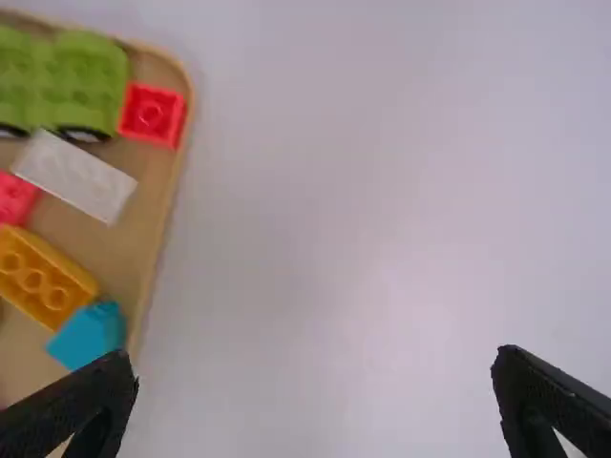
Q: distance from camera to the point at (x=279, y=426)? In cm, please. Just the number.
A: 24.9
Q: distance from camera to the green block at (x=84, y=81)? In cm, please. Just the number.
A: 21.8
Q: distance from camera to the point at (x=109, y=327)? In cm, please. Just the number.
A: 21.4
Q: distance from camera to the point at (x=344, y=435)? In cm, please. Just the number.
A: 25.3
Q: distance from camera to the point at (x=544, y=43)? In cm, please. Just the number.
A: 28.2
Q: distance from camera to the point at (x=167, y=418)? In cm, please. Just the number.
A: 24.1
